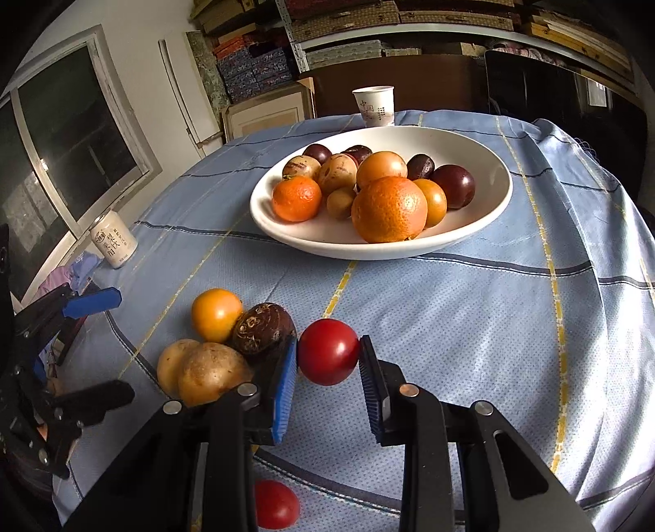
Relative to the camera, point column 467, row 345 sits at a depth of 5 inches.
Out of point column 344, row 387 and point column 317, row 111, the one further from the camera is point column 317, row 111.
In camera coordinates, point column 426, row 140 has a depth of 11 inches.
